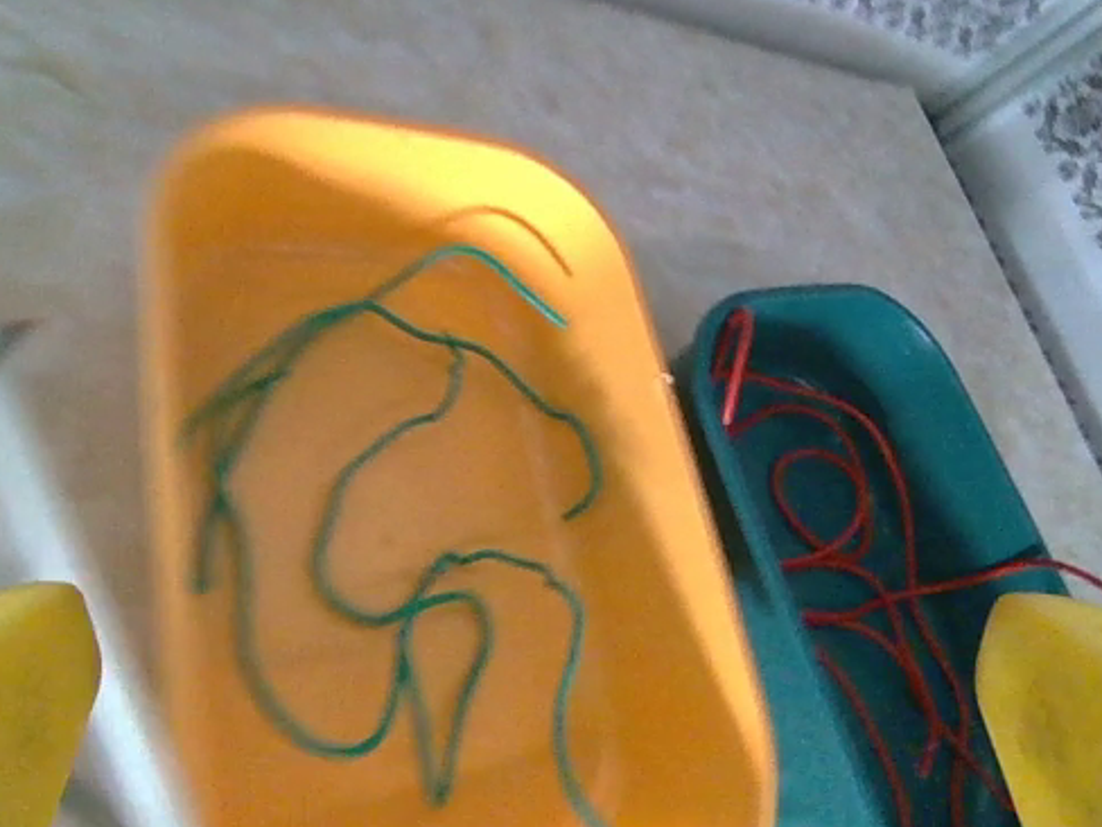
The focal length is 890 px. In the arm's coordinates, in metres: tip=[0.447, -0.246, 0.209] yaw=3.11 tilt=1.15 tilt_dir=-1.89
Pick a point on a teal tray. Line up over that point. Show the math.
Teal tray: pixel (847, 340)
Going straight down, the gripper lands at: (217, 771)
Gap right in the picture ≈ 0.253 m
Gap up in the picture ≈ 0.200 m
Picture right, in the arm's axes = (cos(yaw), sin(yaw)) = (cos(3.11), sin(3.11)) = (-1.000, 0.032)
Picture up, in the arm's axes = (-sin(yaw), cos(yaw)) = (-0.032, -1.000)
Move = gap right × picture right + gap up × picture up = 0.253 × (-1.000, 0.032) + 0.200 × (-0.032, -1.000) = (-0.259, -0.192) m
Goal = tip + move = (0.447, -0.246) + (-0.259, -0.192) = (0.188, -0.438) m
Length of the move = √((-0.259)² + (-0.192)²) = 0.322 m
Lined up already (within 0.02 m)? 0.322 ≥ 0.02, so no
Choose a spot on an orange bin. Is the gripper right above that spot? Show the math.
Orange bin: pixel (285, 213)
Going straight down, the gripper lands at: (217, 771)
Gap right in the picture ≈ -0.003 m
Gap up in the picture ≈ 0.175 m
Picture right, in the arm's axes = (cos(yaw), sin(yaw)) = (cos(3.11), sin(3.11)) = (-1.000, 0.032)
Picture up, in the arm's axes = (-sin(yaw), cos(yaw)) = (-0.032, -1.000)
Move = gap right × picture right + gap up × picture up = -0.003 × (-1.000, 0.032) + 0.175 × (-0.032, -1.000) = (-0.003, -0.175) m
Goal = tip + move = (0.447, -0.246) + (-0.003, -0.175) = (0.444, -0.421) m
Length of the move = √((-0.003)² + (-0.175)²) = 0.175 m
Lined up (within 0.02 m)? 0.175 ≥ 0.02, so no
